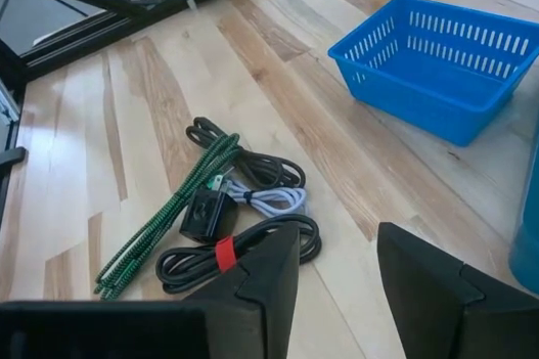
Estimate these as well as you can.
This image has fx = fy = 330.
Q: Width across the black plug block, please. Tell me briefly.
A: Approximately 39 mm.
